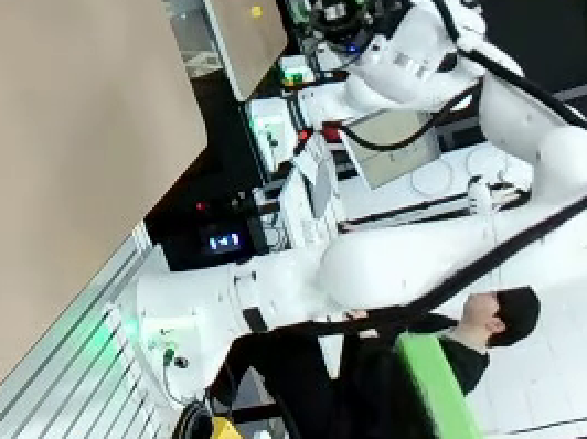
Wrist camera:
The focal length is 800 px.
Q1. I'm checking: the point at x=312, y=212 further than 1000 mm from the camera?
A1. Yes.

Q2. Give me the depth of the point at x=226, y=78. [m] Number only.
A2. 2.18

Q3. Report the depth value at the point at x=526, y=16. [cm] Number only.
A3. 430

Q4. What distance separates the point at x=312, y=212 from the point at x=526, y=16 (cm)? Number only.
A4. 227

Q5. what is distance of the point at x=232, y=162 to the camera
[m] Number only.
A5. 2.26

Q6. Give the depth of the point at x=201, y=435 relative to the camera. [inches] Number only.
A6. 50

